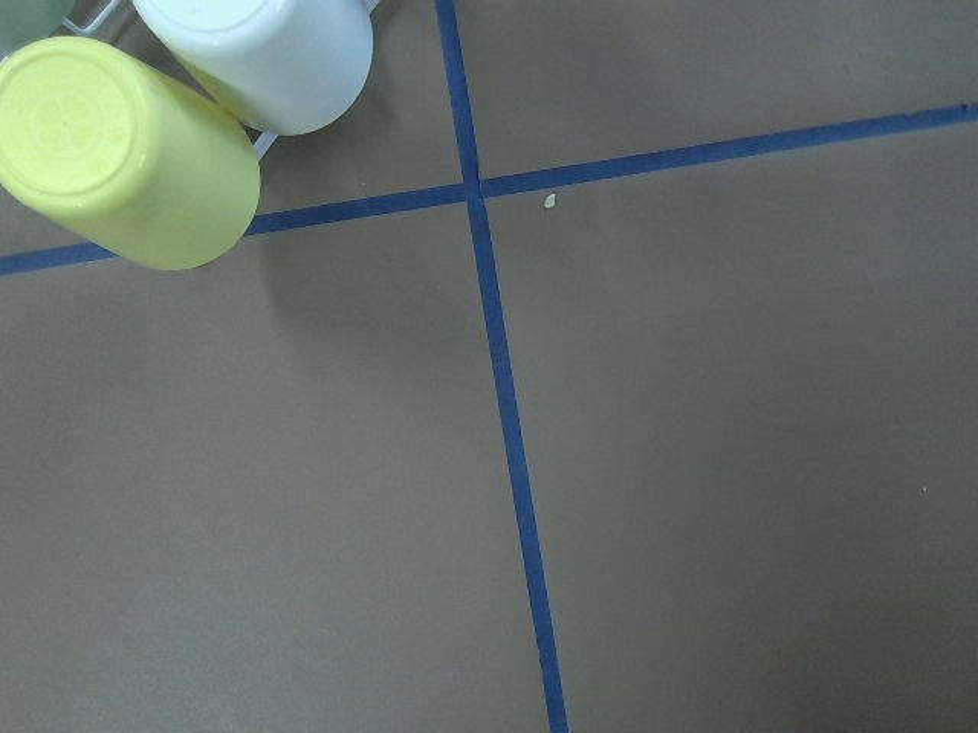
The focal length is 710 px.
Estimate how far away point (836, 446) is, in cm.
38.7
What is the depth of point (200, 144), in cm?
25.3
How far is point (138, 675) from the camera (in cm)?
39.2
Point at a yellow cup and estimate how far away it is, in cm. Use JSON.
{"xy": [119, 153], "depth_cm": 22.1}
